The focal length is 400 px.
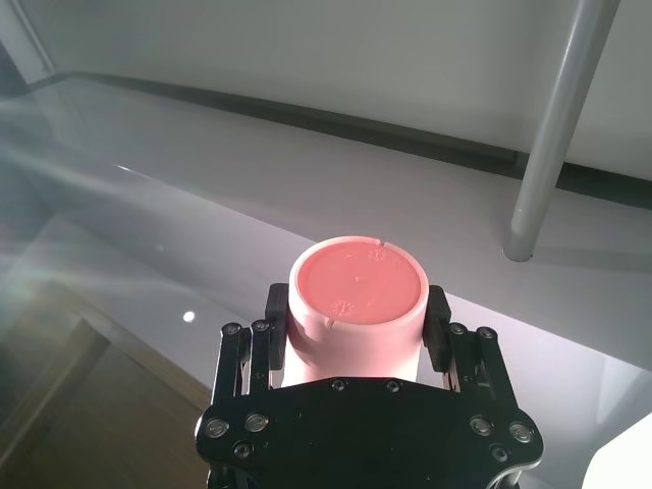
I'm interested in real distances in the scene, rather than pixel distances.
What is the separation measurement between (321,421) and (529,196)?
2.145 feet

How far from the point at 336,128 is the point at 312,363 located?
1056 millimetres

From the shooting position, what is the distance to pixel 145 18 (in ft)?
4.11

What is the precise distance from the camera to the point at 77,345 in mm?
1562

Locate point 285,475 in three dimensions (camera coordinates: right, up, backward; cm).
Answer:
(-1.0, -5.4, -9.4)

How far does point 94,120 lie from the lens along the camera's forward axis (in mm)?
1357

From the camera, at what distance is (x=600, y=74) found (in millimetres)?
656

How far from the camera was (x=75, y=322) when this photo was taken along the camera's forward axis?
163.1 centimetres

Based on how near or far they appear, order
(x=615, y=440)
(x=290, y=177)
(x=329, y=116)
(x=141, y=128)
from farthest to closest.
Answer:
(x=141, y=128) → (x=329, y=116) → (x=290, y=177) → (x=615, y=440)

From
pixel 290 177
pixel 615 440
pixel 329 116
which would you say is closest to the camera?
pixel 615 440

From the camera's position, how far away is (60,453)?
131.6cm

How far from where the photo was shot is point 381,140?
1.07 meters

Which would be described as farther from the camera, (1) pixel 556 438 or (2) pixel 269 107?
(2) pixel 269 107

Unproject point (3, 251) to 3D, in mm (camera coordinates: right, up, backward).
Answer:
(-1448, -10, -1773)

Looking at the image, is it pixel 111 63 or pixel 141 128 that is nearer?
pixel 141 128

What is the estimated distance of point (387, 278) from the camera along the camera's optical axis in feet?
0.53

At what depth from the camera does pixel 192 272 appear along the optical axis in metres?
1.36

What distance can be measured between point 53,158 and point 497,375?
1.60m

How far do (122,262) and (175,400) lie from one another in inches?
27.92

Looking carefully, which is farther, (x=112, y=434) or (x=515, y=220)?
(x=112, y=434)

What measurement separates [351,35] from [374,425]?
945 mm

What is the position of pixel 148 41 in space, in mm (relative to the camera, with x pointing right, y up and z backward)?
(-595, 686, -1315)

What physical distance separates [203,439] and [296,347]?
0.06 m
